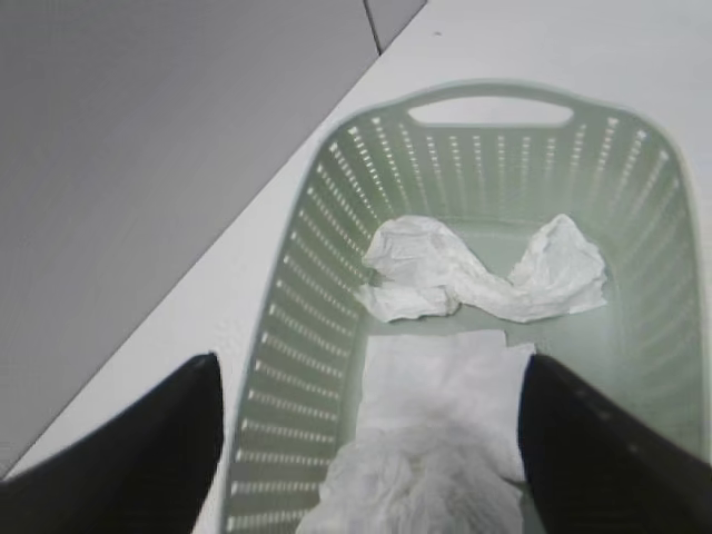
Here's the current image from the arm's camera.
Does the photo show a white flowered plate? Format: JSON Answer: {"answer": false}
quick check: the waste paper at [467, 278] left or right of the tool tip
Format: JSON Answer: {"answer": "right"}
